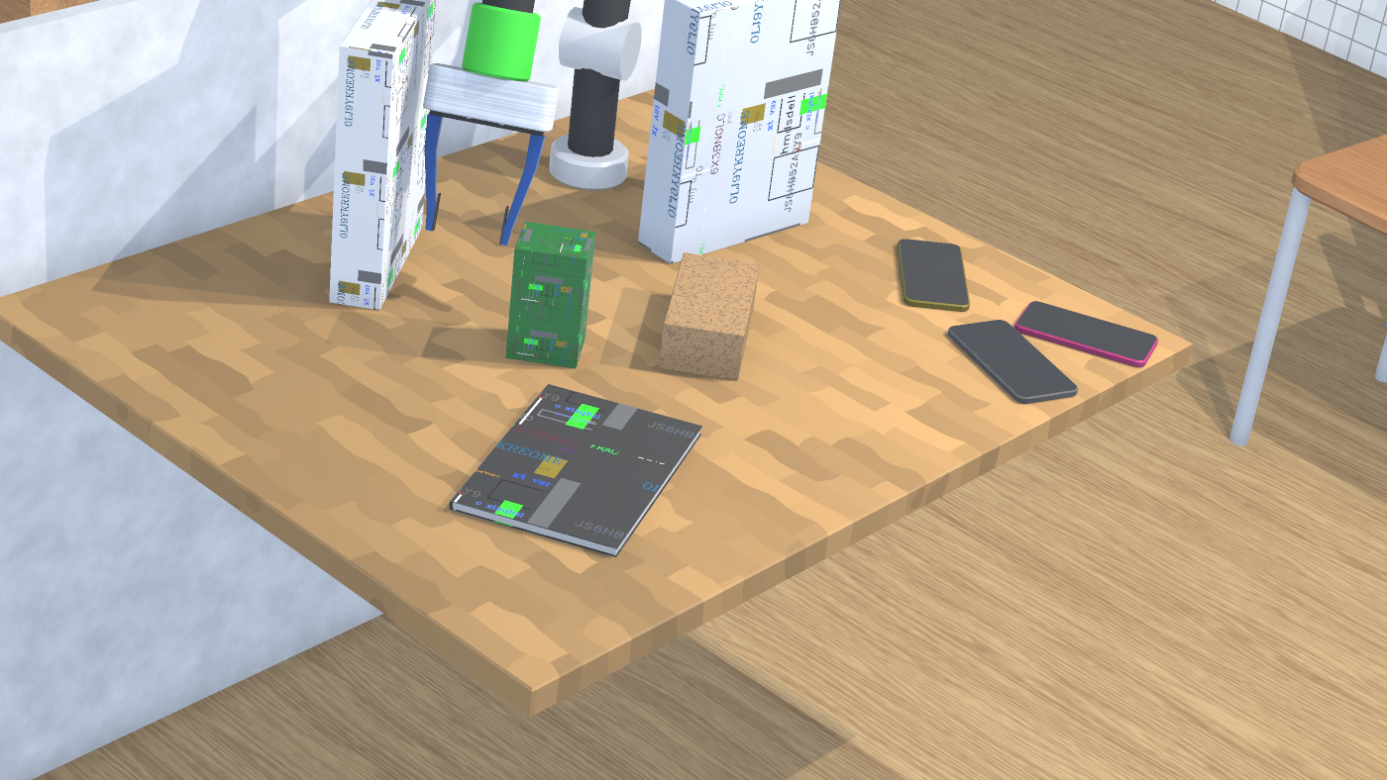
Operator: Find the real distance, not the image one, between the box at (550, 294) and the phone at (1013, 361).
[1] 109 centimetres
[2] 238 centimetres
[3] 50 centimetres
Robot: 3
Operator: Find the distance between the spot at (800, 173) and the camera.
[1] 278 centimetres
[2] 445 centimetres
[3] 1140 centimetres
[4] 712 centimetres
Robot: 1
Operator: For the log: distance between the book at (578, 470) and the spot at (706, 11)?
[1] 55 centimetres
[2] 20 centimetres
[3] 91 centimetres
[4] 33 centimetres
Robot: 1
